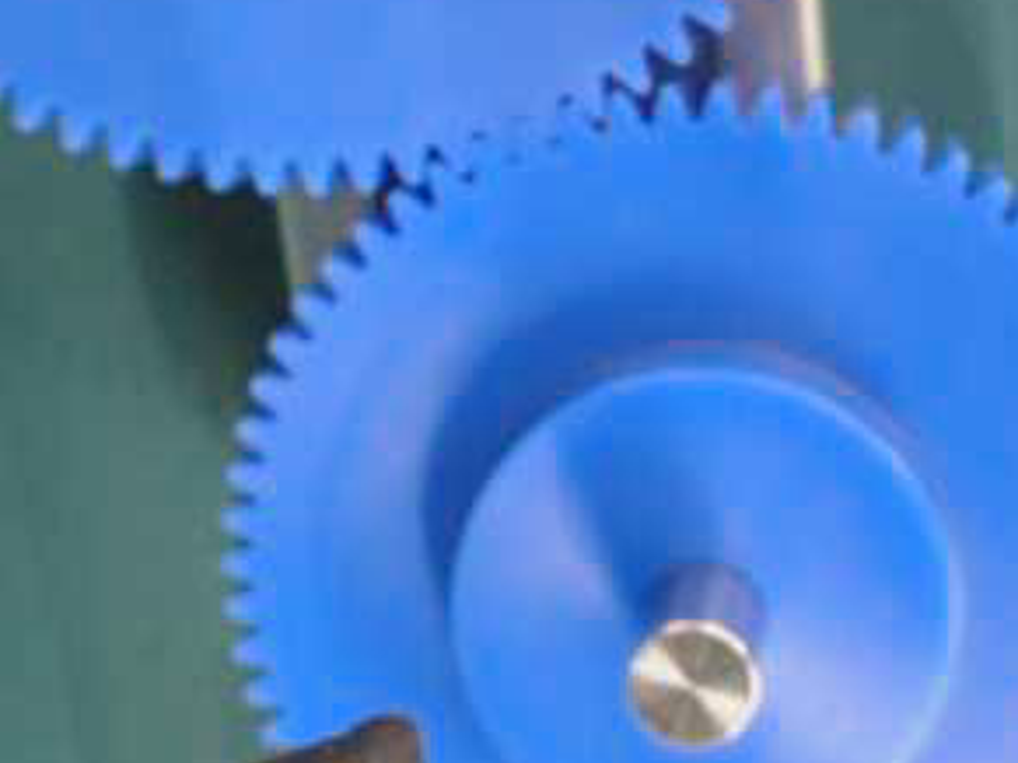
**Question:** Measure the width of the grey shaft at x=701, y=680 from the image.
**Answer:** about 11 millimetres

**Question:** Work out how far the small gear at x=715, y=537 is from the grey shaft at x=701, y=680.
**Answer:** about 21 millimetres

**Question:** Guess how far the grey shaft at x=701, y=680 is from the lens.
**Answer:** about 207 millimetres

